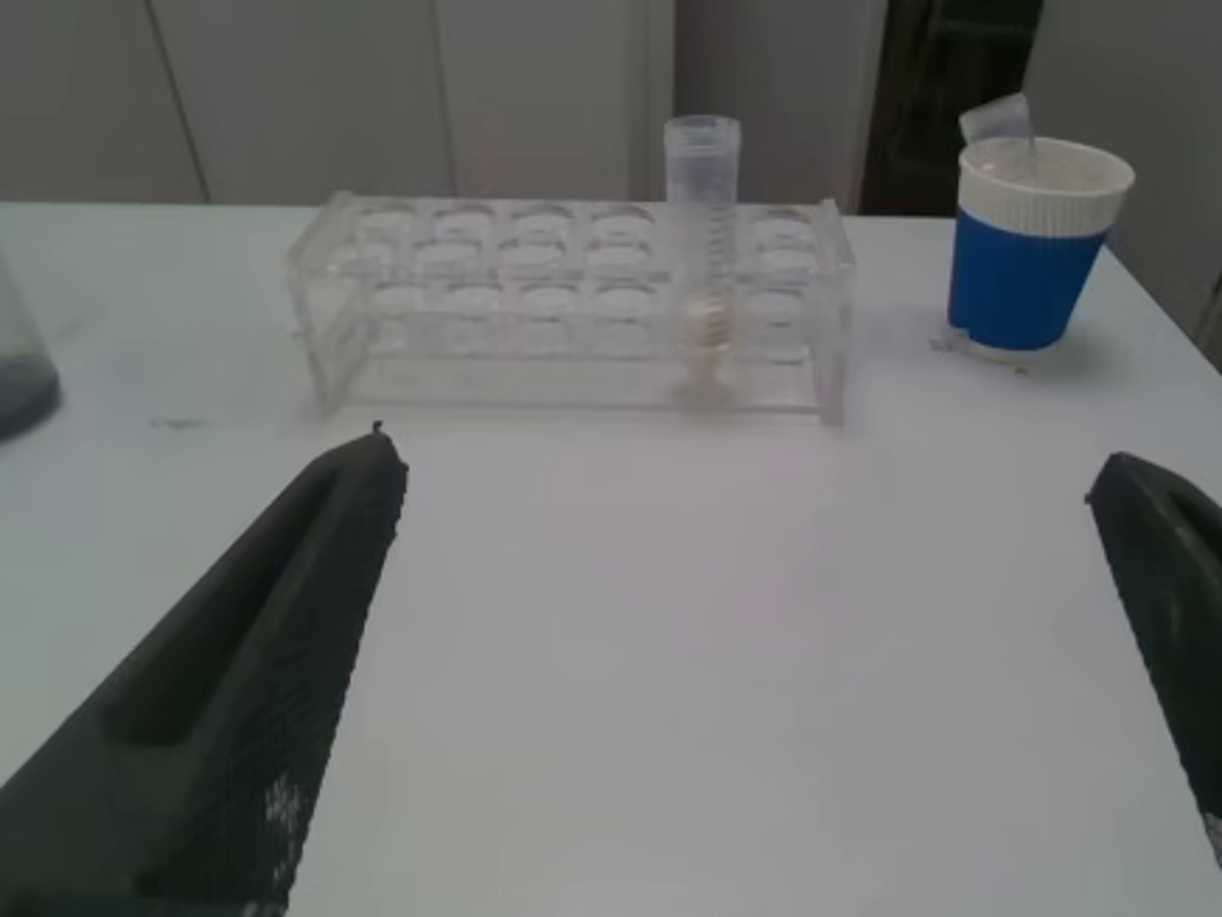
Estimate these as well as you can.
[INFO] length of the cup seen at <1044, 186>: 10.4 cm
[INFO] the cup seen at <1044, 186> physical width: 6.3 cm
